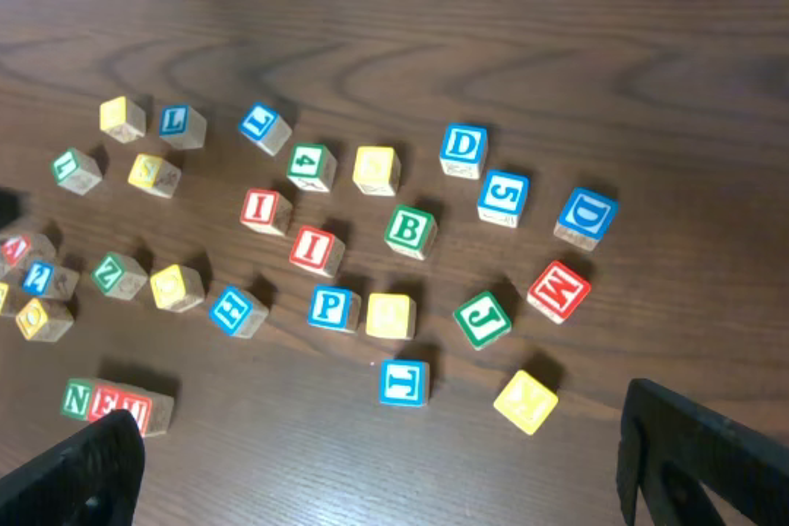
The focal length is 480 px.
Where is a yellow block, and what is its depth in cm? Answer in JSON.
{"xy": [526, 402], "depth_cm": 30.6}
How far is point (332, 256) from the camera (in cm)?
37.5
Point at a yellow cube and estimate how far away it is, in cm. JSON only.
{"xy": [390, 307], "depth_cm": 34.6}
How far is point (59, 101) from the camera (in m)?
0.541
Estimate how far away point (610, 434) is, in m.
0.314
